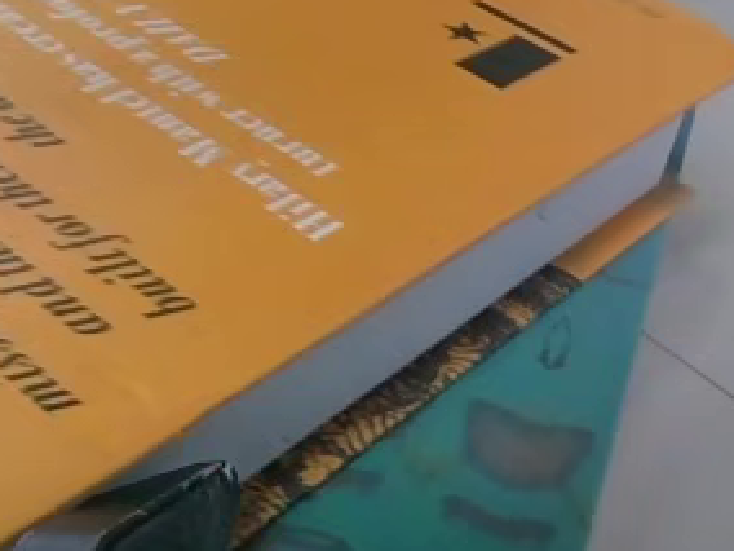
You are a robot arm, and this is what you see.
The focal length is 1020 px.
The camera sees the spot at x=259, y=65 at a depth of 15 centimetres.
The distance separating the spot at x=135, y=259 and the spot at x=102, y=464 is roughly 3 centimetres.
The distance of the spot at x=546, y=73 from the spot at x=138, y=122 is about 7 centimetres.
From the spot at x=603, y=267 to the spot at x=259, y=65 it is 6 centimetres.
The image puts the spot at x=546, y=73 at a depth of 17 centimetres.
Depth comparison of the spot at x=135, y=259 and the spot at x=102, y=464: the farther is the spot at x=135, y=259.
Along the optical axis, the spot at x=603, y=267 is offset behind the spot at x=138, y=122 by 3 centimetres.
